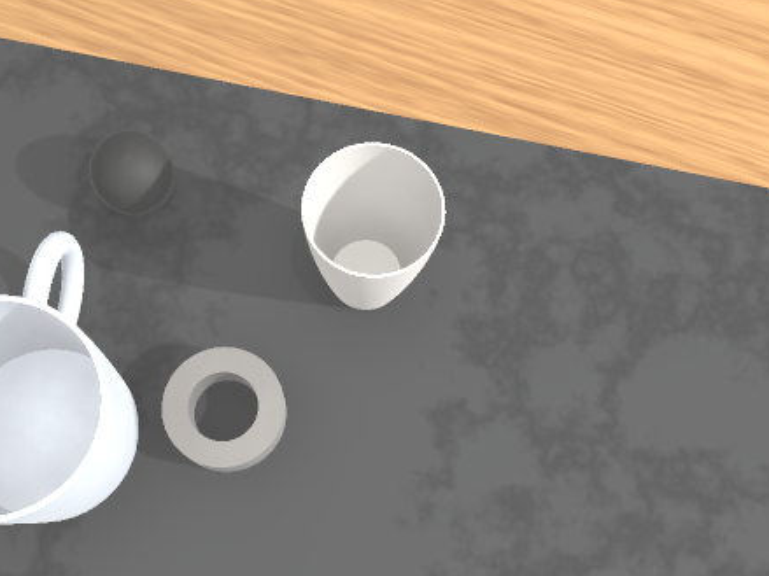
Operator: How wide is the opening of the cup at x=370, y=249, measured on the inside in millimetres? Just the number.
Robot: 55
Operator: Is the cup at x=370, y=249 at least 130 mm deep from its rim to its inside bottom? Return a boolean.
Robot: False
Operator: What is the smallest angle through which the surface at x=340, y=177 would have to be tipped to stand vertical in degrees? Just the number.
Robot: 5
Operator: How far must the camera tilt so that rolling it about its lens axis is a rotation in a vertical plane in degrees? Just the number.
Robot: 72
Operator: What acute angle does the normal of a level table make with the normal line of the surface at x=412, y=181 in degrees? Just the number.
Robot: 85
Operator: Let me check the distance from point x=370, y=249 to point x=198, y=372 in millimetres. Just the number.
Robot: 104
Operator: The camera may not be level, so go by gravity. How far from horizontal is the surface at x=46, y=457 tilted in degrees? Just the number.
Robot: 0
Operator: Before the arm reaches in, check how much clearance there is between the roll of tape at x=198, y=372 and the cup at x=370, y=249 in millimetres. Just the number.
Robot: 46
